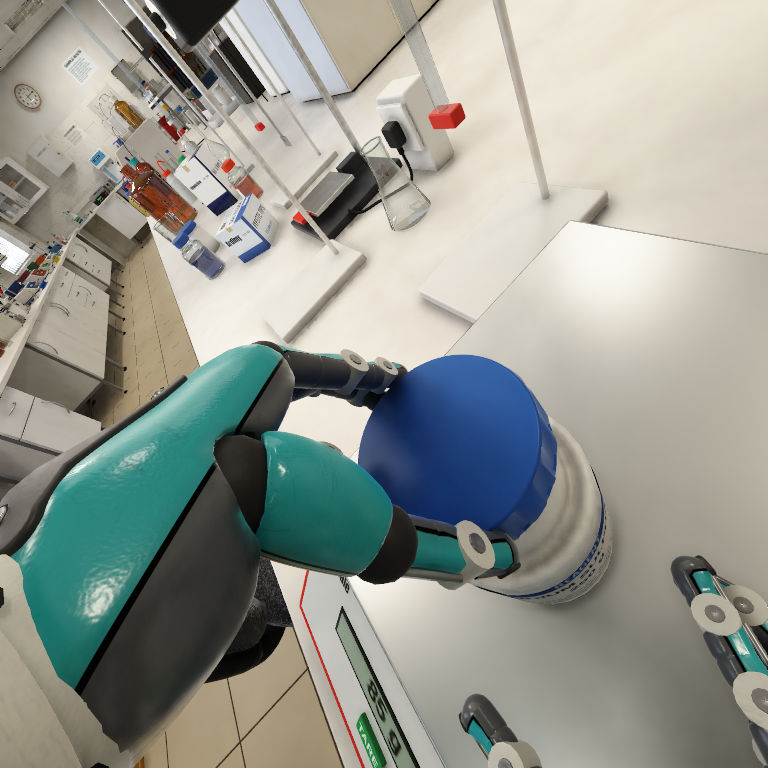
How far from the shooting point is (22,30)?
4.912m

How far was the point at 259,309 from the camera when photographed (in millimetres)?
819

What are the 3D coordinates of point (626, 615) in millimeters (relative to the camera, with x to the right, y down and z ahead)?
(109, 104, 164)

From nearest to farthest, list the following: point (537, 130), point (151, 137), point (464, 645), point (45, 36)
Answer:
point (464, 645) → point (537, 130) → point (151, 137) → point (45, 36)

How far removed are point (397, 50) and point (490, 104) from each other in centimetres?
83.6

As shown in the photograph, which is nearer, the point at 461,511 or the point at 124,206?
the point at 461,511

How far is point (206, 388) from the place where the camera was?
2.51 inches

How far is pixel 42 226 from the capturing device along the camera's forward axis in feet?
20.758

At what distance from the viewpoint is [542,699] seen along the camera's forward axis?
0.165 meters

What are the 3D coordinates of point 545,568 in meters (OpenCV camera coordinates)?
(0.052, 0.060, 0.117)

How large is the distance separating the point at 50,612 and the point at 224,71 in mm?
3371

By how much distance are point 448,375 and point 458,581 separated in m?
0.061

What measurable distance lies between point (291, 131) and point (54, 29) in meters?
7.323

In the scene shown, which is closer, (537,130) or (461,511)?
(461,511)

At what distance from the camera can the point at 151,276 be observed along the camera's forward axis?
5.220m

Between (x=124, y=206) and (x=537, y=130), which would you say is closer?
(x=537, y=130)

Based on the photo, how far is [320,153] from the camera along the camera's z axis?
1082mm

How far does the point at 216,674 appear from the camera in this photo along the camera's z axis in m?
0.489

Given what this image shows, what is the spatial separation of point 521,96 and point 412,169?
41.3 cm

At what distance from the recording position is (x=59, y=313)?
3.583 m

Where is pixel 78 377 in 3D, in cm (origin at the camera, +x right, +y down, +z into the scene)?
(-264.5, -5.6, 314.1)

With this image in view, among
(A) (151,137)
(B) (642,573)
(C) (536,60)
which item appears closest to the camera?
(B) (642,573)

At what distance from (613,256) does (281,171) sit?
133.2 cm
